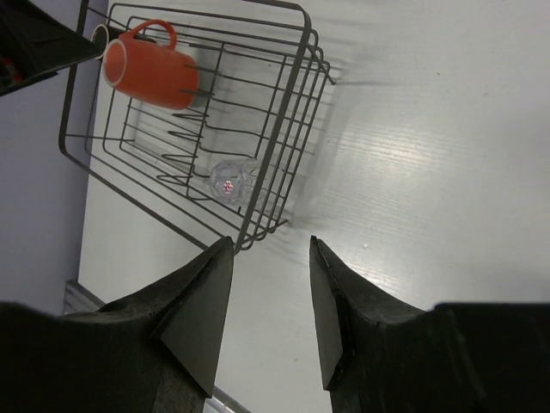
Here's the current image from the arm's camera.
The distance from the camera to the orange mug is 17.0 in.
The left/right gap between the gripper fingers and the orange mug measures 6.4 in left.
